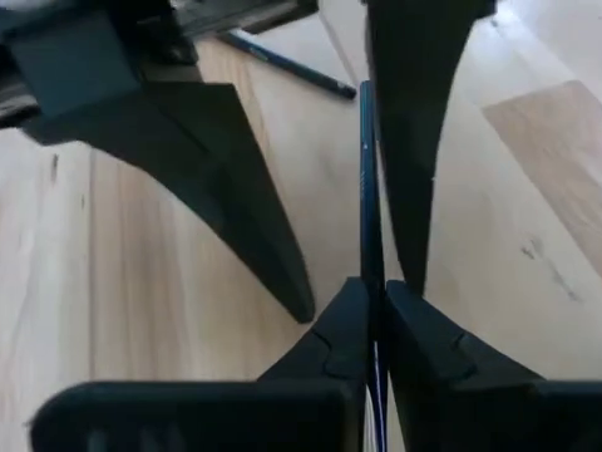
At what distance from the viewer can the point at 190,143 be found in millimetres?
94

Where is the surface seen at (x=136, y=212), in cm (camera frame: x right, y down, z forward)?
(-6.5, -0.5, 16.9)

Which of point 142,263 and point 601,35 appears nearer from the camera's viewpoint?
point 142,263

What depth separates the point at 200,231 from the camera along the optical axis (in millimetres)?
159

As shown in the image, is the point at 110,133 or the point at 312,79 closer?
the point at 110,133

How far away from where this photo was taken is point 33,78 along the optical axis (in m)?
0.084

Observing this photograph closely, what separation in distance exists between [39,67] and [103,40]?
0.044ft

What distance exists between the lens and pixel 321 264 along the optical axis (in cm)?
14.2

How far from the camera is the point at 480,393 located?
0.047 meters

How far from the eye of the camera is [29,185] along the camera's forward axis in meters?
0.187

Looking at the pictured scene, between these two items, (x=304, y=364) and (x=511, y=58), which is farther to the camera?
(x=511, y=58)

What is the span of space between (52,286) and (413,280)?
0.131 m

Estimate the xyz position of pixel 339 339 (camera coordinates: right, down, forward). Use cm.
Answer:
(0.7, 2.0, 7.1)

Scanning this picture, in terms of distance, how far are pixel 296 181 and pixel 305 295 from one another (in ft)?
0.180

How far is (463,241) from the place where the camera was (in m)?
0.137

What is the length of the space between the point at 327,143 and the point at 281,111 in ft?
0.099

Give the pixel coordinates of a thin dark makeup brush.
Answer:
(366, 188)

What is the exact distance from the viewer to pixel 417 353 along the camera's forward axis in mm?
70
